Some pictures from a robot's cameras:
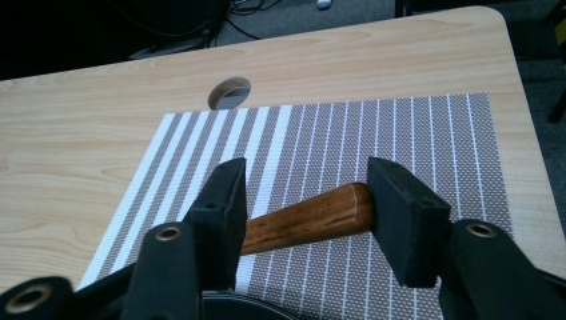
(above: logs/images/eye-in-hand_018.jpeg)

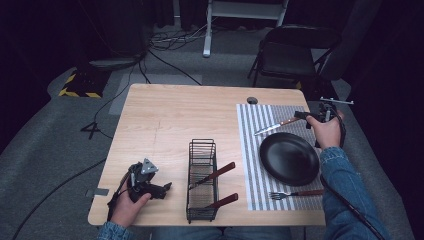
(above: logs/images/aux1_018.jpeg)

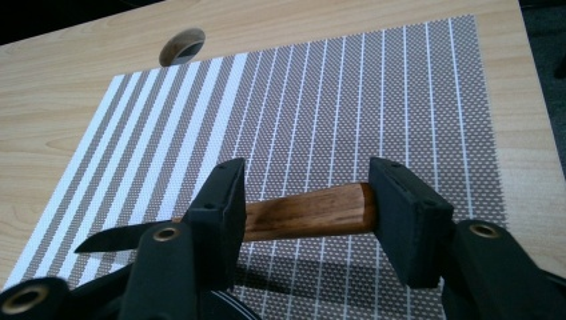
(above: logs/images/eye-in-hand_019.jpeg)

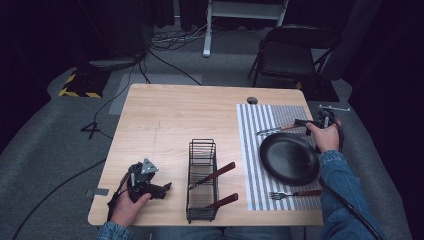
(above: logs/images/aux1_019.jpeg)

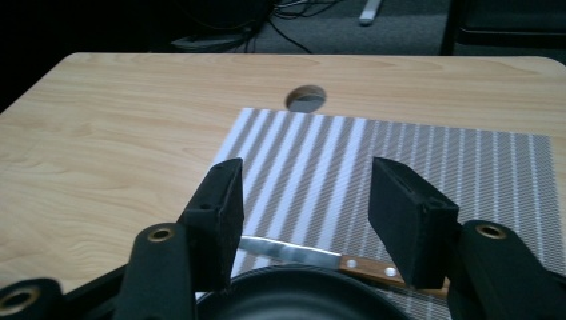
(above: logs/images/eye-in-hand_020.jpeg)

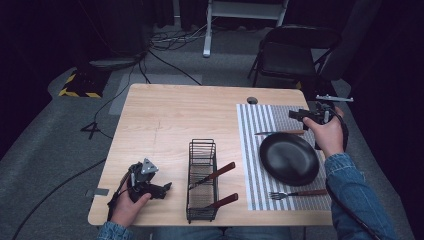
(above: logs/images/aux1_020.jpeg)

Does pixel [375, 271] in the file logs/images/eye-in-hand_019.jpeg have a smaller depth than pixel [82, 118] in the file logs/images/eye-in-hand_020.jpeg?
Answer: yes
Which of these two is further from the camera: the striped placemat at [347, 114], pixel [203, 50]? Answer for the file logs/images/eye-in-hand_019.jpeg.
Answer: pixel [203, 50]
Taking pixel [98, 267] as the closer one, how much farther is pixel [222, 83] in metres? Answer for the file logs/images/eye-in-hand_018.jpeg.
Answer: 0.081m
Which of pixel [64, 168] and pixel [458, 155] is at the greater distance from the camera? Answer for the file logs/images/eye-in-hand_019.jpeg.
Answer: pixel [64, 168]
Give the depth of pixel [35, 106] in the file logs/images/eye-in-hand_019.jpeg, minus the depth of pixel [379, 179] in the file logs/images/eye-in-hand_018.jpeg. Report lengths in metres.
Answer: 0.229m
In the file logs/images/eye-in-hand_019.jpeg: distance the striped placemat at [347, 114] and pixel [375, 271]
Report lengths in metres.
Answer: 0.088m
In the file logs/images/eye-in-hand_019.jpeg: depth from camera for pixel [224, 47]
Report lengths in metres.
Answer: 0.244m
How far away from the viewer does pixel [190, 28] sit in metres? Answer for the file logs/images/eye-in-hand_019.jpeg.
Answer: 0.278m
